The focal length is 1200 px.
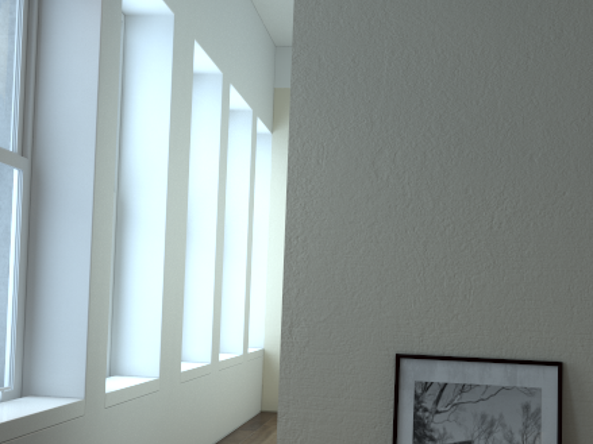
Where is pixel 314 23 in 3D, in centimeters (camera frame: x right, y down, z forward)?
(7, -89, 549)

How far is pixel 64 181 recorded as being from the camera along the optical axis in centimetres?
584

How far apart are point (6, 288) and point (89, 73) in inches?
45.3

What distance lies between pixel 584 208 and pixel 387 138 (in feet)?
2.92

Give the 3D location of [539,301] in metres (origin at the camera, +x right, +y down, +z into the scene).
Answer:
(1.04, 0.35, 5.31)

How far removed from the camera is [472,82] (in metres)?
5.41

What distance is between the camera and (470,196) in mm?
5372

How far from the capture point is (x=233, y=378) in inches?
421

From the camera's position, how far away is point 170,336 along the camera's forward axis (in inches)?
308

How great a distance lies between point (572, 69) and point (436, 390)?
1503 millimetres

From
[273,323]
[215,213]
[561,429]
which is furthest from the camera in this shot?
[273,323]

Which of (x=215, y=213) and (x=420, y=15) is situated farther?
(x=215, y=213)

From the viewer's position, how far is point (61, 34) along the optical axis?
5896 millimetres

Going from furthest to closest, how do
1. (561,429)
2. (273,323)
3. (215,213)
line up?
(273,323), (215,213), (561,429)

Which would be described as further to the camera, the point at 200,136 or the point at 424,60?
the point at 200,136

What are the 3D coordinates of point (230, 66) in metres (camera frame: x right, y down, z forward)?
(-0.55, -1.29, 10.01)

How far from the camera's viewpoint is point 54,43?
590cm

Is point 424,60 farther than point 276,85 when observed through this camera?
No

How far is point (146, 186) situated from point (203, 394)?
221 centimetres

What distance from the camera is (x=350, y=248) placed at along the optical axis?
17.7 feet

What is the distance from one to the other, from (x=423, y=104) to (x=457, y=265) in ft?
2.38

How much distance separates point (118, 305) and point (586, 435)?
3.33m

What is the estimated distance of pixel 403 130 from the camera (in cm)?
542
